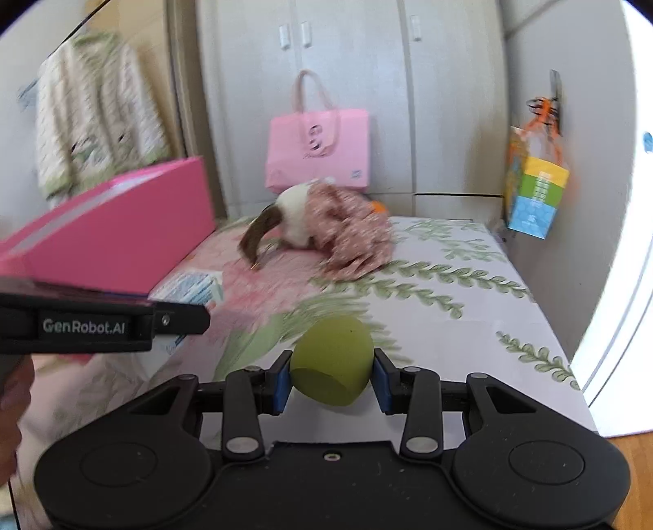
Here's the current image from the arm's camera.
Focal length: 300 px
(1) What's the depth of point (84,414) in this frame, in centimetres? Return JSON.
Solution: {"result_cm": 14.9}
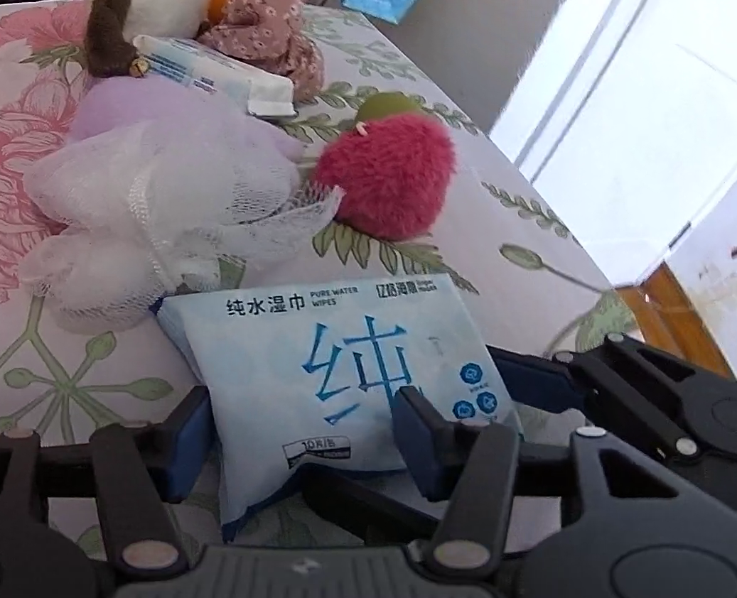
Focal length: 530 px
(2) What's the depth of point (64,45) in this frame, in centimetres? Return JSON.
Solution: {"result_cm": 25.8}
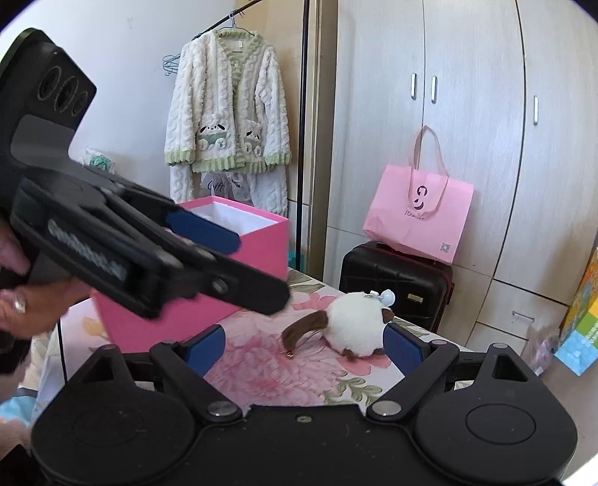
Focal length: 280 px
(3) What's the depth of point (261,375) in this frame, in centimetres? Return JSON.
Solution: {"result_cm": 28.6}
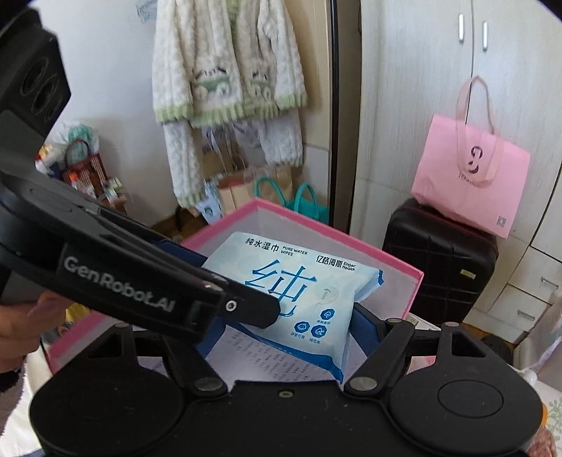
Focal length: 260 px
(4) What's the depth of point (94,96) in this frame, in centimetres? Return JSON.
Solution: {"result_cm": 83.7}
